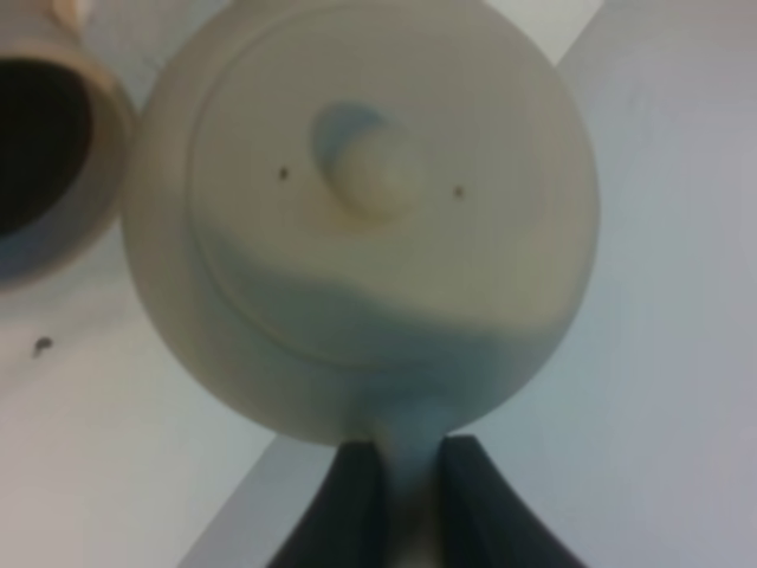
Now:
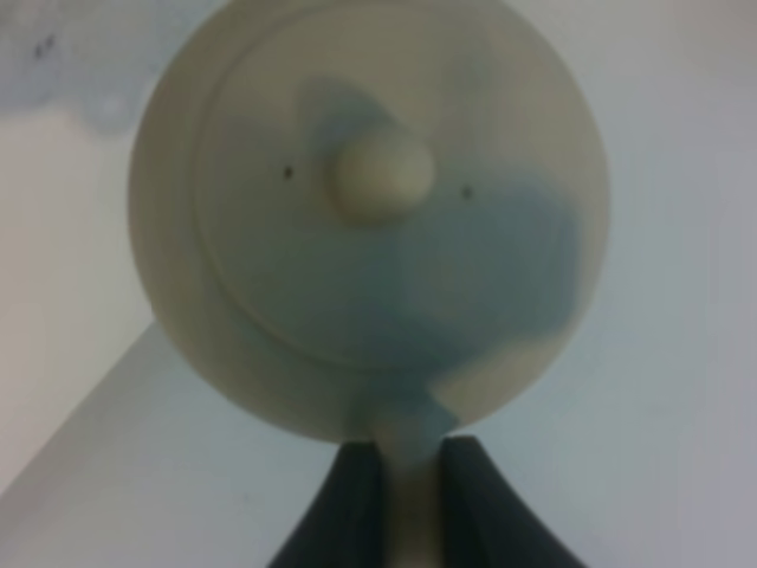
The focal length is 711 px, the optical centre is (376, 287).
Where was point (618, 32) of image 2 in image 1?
[756, 83]
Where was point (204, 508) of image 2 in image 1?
out of view
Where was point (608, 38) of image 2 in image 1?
[746, 90]
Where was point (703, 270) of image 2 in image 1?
out of view
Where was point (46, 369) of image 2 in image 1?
[181, 481]
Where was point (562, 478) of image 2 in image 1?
out of view
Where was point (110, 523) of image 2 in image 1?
out of view
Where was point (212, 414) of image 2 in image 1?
hidden
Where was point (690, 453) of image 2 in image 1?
out of view
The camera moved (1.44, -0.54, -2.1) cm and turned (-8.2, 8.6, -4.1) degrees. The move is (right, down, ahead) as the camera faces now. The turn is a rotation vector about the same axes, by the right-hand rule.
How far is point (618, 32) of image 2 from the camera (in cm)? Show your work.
Match in image 1: (756, 83)
Lens distortion: small
Without the rotation = (756, 83) rotated by (8.2, -8.6, 4.1) degrees = (659, 10)
Shift in x = 659 - 618 = 41 px
Pixels from centre = 659 - 376 = 283 px
Depth = (focal length · move right - pixels from centre · move ahead) / shift = (711 · 1.44 - 283 · (-2.1)) / 41 = (1023.84 - (-594.3)) / 41 = 1618.14 / 41 = 39.5 cm
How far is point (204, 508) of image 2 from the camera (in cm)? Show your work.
Match in image 1: out of view, so can't triangulate
Depth ≈ 45.3 cm
